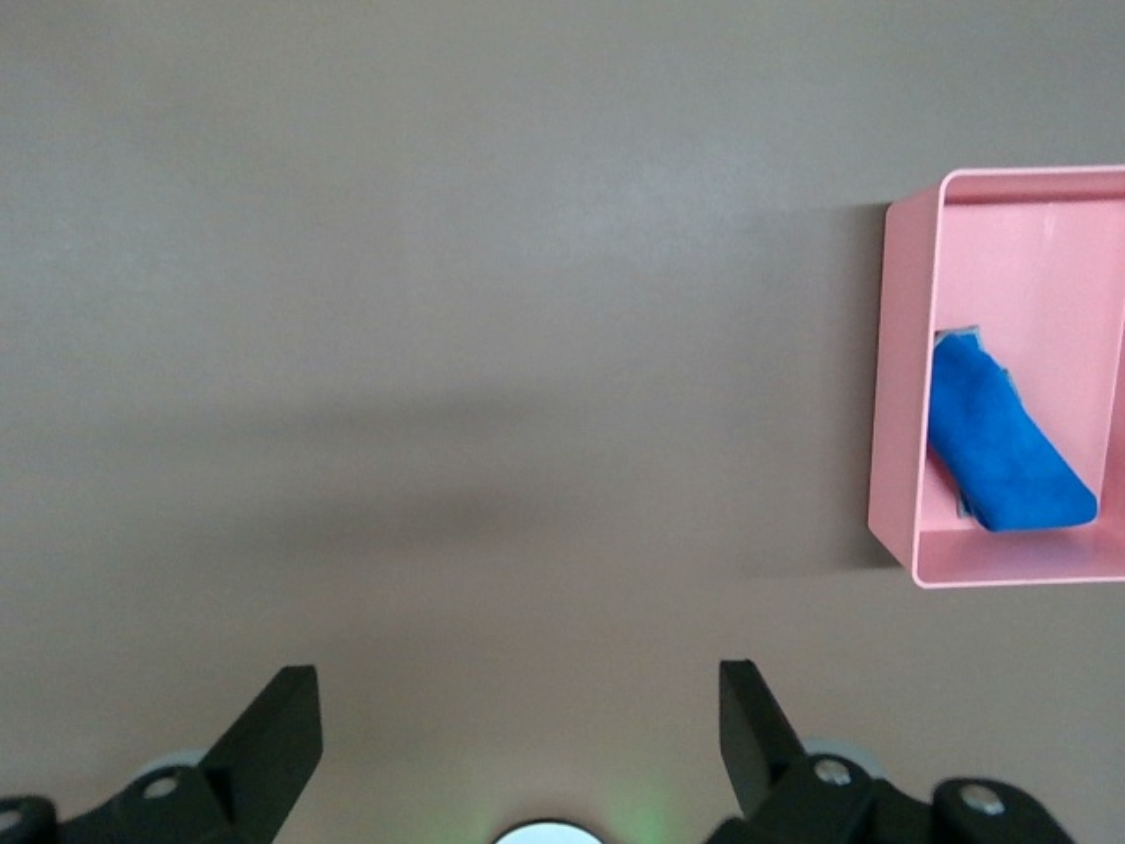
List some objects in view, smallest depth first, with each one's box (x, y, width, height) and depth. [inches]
1. blue cloth: [928, 332, 169, 199], 23.1 in
2. pink plastic bin: [868, 165, 257, 422], 23.4 in

